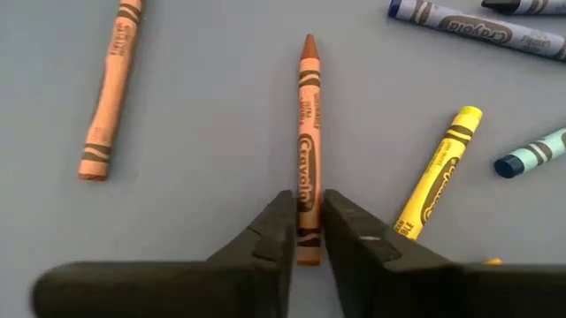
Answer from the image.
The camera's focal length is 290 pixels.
With x increasing rightward in the image, would sorting the list [the brown crayon at [308, 140], the yellow crayon at [439, 172]] by ascending x leave it unchanged? Answer: Yes.
Suppose I rotate this shot 90° clockwise to make it portrait. Will the brown crayon at [308, 140] sit higher or lower in the frame than the peach crayon at [109, 88]? Answer: Lower.
If the yellow crayon at [439, 172] were exchanged with the peach crayon at [109, 88], would the yellow crayon at [439, 172] have to travel rightward in the camera's view? Answer: No.
